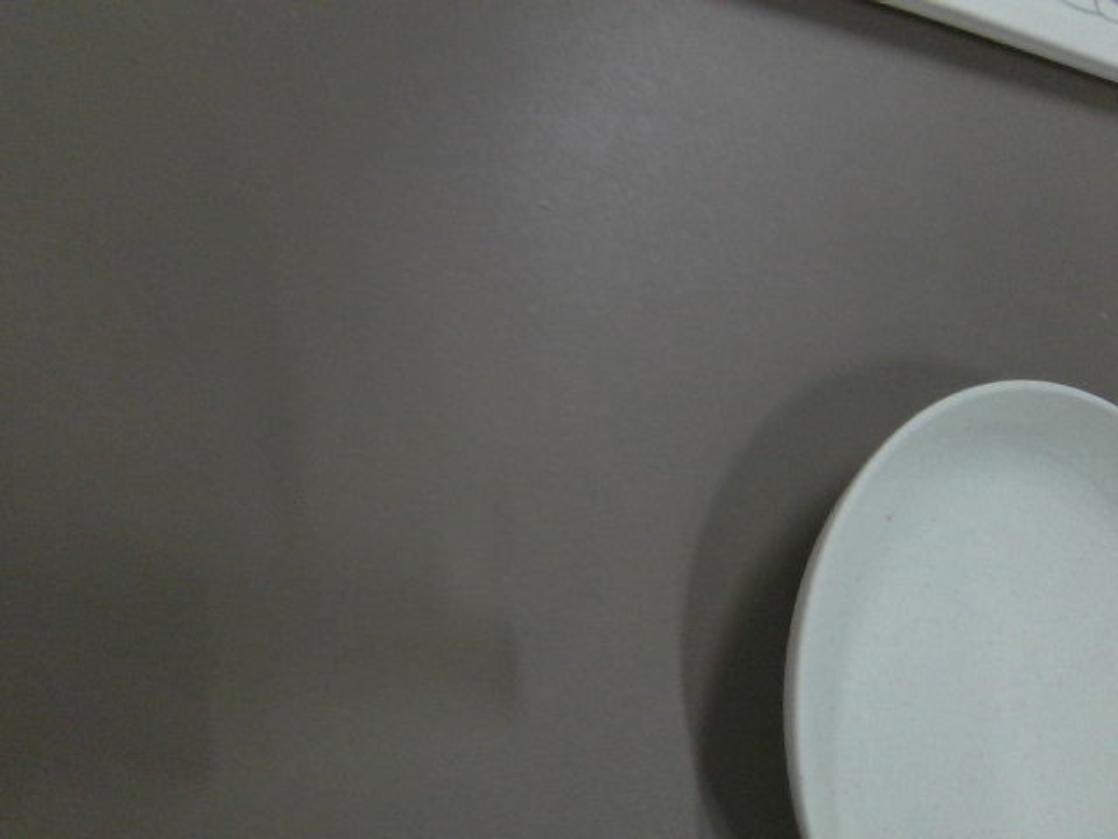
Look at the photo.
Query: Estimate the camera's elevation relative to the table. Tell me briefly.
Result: The camera is at 0.234 m.
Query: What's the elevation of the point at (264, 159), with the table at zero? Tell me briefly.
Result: Its height is 0.000 m.
